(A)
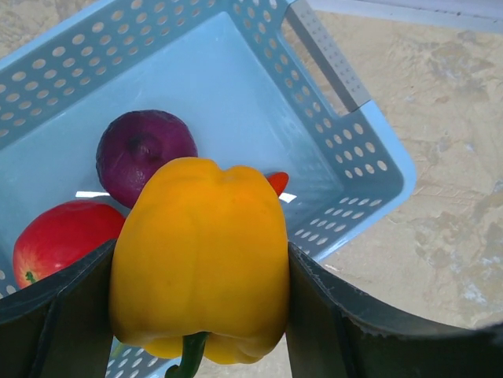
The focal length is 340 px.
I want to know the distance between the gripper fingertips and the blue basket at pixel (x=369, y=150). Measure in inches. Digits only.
5.8
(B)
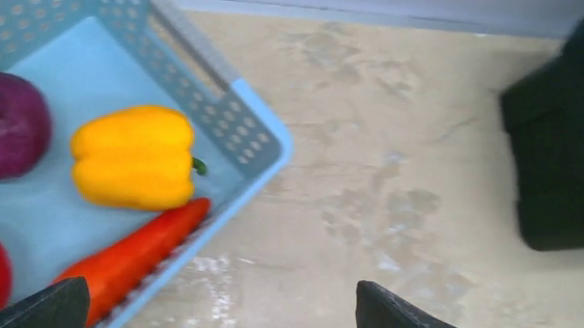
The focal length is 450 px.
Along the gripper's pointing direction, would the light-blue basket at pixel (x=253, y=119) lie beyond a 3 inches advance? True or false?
True.
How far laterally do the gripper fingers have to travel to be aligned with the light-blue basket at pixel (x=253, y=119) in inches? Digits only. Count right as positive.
0.6
